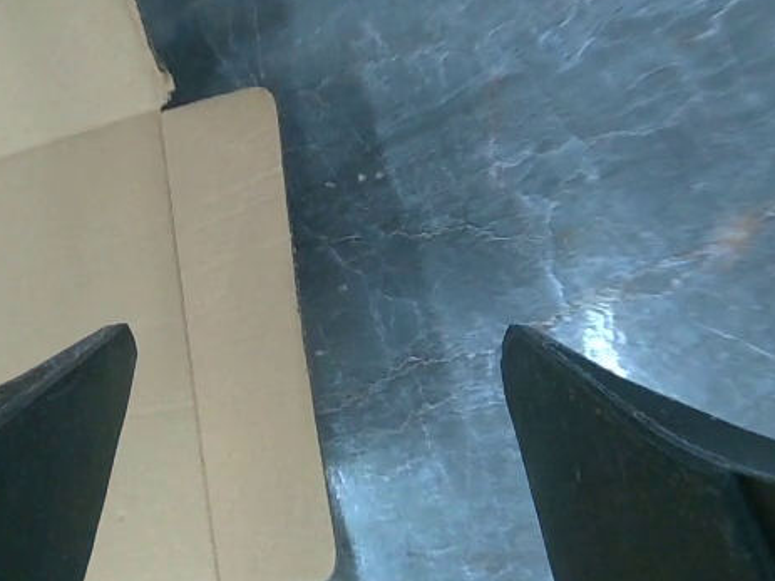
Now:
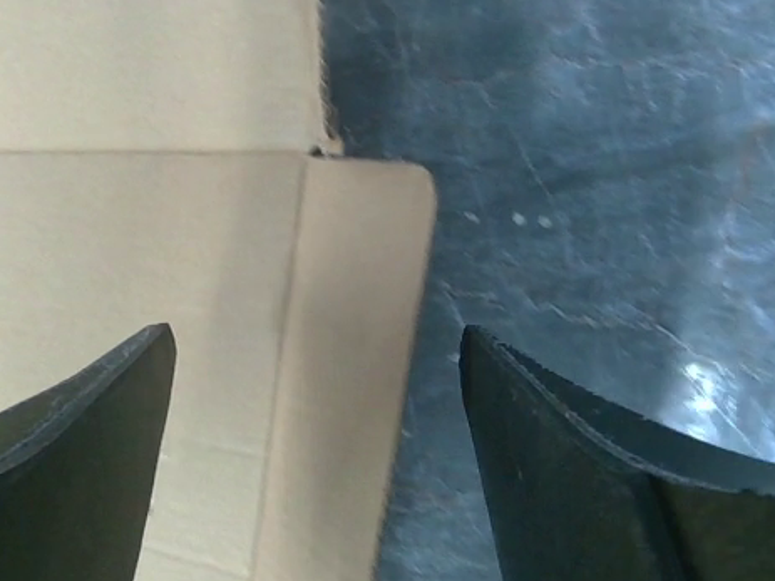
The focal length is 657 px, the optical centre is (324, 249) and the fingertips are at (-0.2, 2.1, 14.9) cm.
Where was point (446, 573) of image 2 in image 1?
[375, 445]
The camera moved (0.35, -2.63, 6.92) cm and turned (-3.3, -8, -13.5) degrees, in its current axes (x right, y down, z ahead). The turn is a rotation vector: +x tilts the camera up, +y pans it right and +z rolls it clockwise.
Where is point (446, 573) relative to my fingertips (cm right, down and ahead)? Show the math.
In image 1: (375, 445)
Lens distortion: small
Corrected for the turn = (375, 445) rotated by (3.3, 8, 13.5) degrees = (423, 425)
Parallax in y = 425 - 573 = -148 px
Pixels from centre = 425 - 249 = 176 px
Depth = (focal length * move down - pixels from centre * move ahead) / parallax = (657 * (-2.63) - 176 * 6.92) / (-148) = (-1727.91 - 1217.92) / (-148) = -2945.83 / (-148) = 19.9 cm
Right of the camera = (x - centre x) * depth / focal length = (446 - 324) * 19.9 / 657 = 3.7 cm
Down from the camera = (y - centre y) * depth / focal length = (573 - 249) * 19.9 / 657 = 9.8 cm
Offset = (right, down, depth) - fingertips = (3.7, 9.8, 19.9) - (-0.2, 2.1, 14.9) = (3.9, 7.7, 5.0) cm
Is that point where the fingertips would close? no
